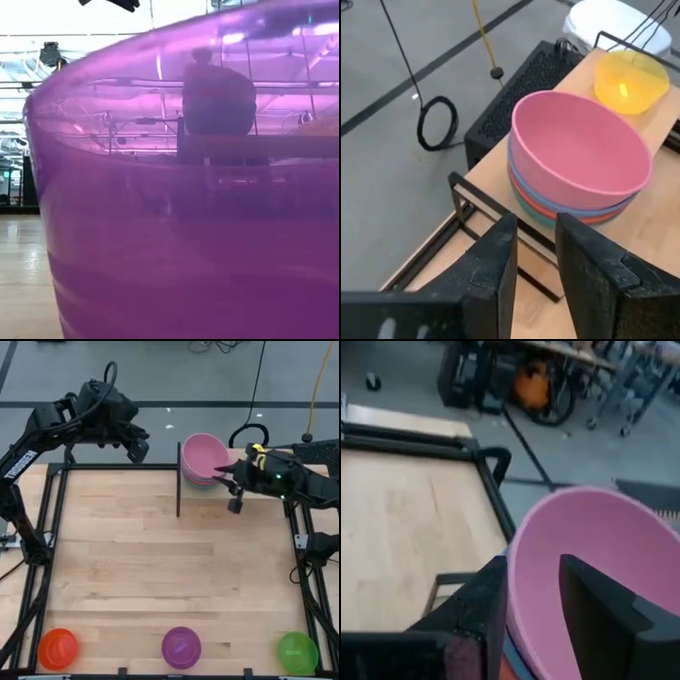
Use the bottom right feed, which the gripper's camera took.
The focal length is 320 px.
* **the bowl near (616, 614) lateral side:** right
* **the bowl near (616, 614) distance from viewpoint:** 6.5 cm
